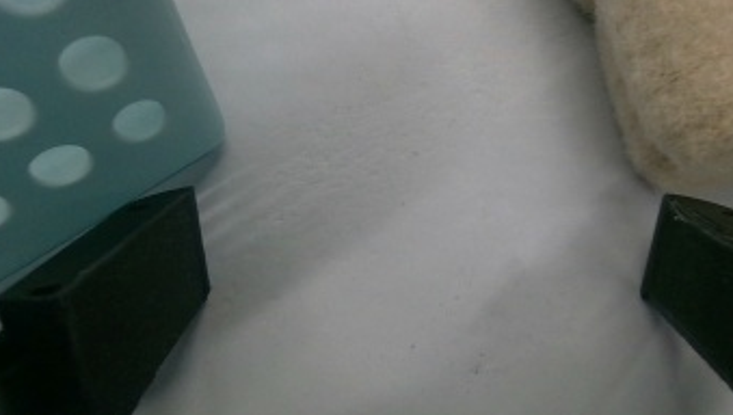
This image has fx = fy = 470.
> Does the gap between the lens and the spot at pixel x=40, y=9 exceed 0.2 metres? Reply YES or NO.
NO.
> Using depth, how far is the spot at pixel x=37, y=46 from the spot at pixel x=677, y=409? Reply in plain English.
About 0.124 metres, straight-line.
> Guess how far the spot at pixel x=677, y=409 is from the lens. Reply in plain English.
0.086 metres or so.
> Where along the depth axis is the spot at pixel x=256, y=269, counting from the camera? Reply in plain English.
0.100 metres.
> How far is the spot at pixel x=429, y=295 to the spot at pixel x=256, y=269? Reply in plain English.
0.037 metres or so.
